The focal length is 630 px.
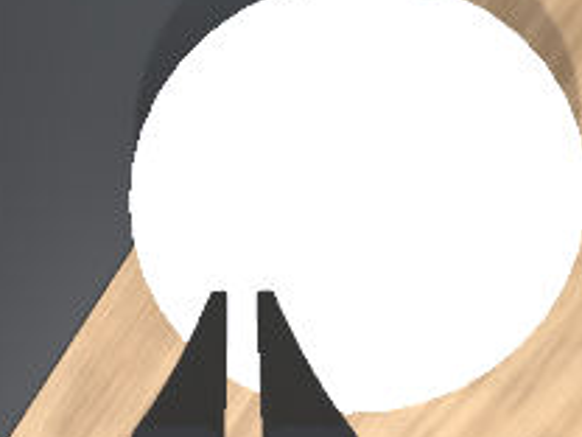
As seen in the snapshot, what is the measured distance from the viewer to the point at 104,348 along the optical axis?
1.002 ft

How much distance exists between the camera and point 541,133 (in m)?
0.268

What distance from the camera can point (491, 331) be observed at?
0.298 m

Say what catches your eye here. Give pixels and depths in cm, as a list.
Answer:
- plate [362,186]: 28.1 cm

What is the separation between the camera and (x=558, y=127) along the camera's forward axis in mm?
266

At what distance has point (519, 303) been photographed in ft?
0.965

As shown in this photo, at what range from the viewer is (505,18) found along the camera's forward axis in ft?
0.865
